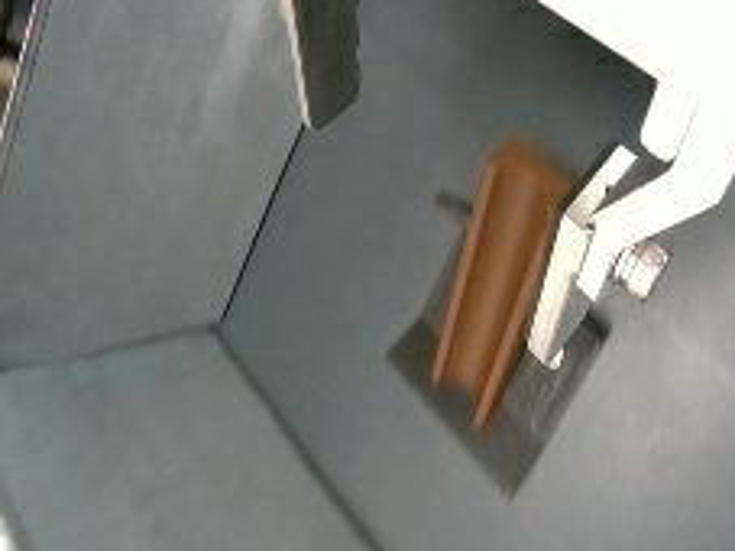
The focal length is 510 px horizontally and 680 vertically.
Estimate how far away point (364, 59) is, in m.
0.432
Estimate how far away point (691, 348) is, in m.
0.326
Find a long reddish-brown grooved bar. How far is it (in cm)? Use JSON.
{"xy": [493, 280], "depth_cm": 30.9}
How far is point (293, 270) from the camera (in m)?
0.469
